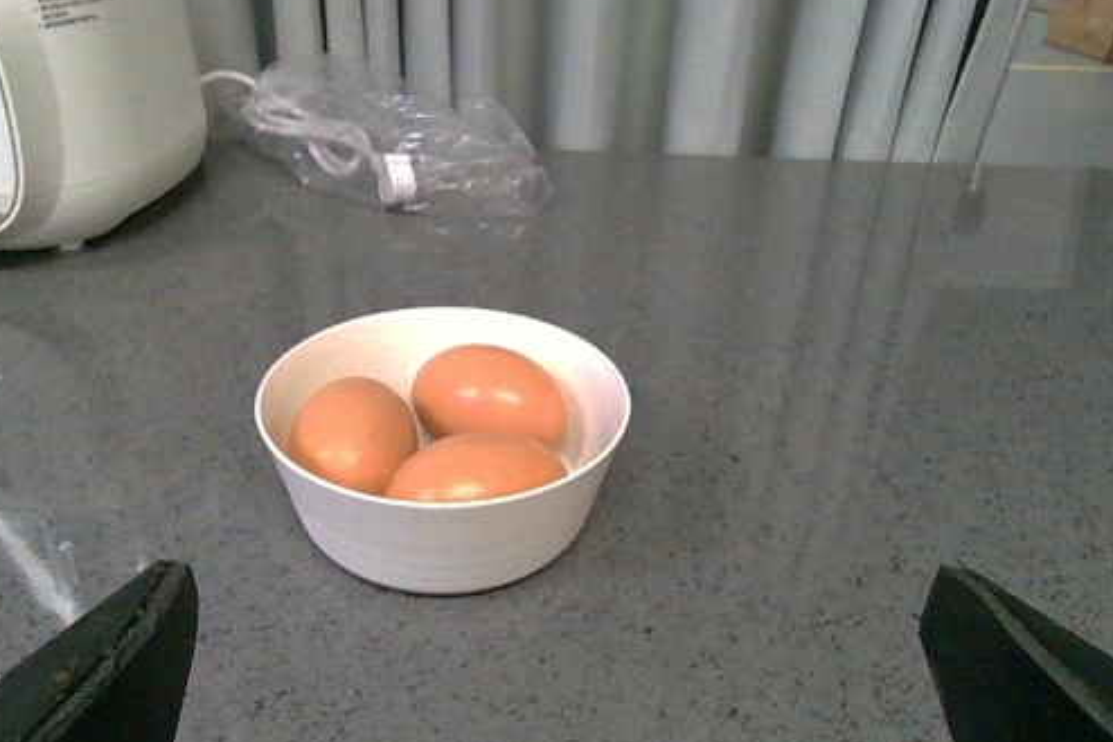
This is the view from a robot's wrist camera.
true distance the top egg at x=474, y=389 to the white bowl at x=393, y=542 ... 7.3 centimetres
the white bowl grasp width ... 10.8 centimetres
range to the white bowl ... 25.0 centimetres
